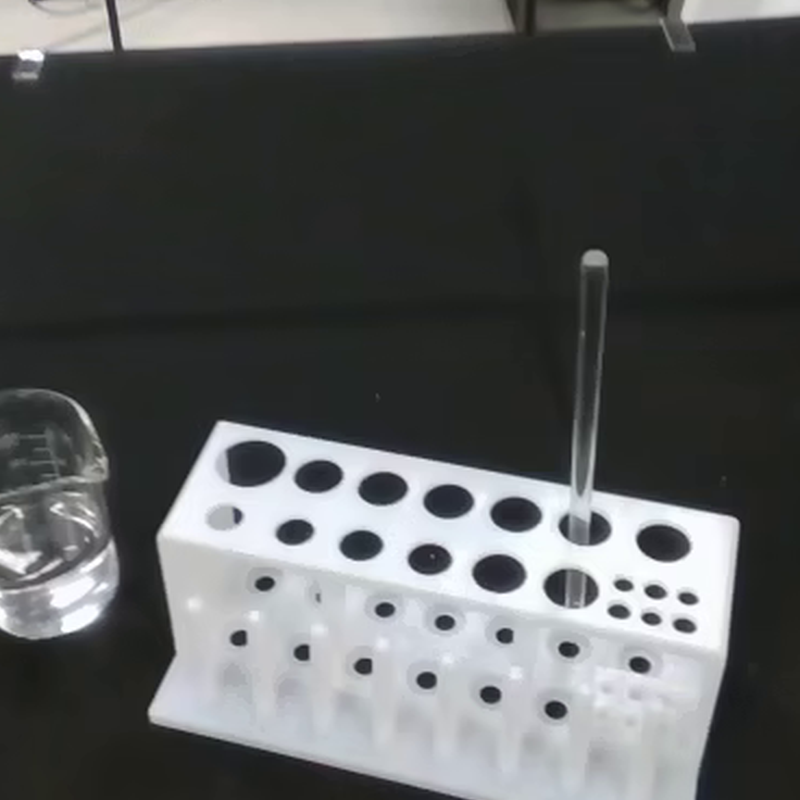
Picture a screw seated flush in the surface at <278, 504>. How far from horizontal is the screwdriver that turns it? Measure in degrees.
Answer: 87
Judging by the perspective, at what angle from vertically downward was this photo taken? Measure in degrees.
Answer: 47
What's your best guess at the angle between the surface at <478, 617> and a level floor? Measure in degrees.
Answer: 82
